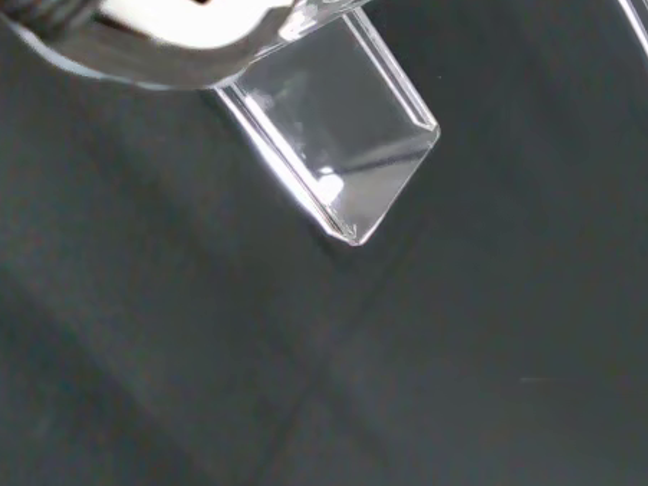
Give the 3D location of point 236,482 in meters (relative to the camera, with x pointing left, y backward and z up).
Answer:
(0.036, -0.362, -0.099)

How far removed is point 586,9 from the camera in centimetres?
58.7

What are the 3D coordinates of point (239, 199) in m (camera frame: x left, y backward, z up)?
(0.037, -0.382, 0.019)

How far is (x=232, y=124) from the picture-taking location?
1.264 feet

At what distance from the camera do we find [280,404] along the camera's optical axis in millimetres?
382

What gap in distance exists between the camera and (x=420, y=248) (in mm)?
453

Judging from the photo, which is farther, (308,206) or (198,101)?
(308,206)

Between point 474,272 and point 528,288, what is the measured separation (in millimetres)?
48

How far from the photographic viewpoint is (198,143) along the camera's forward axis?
1.223ft

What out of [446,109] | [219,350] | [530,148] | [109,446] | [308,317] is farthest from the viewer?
[530,148]

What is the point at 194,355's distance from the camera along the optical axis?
0.357 metres

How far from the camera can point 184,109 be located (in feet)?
1.215

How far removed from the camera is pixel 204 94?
378mm

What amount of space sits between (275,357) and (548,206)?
228 millimetres

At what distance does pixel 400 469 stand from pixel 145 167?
18.9 centimetres

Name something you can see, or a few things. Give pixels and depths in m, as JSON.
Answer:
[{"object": "rack", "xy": [341, 147], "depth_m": 0.422}]

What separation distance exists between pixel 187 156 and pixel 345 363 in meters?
0.121

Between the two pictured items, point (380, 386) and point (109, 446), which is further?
point (380, 386)
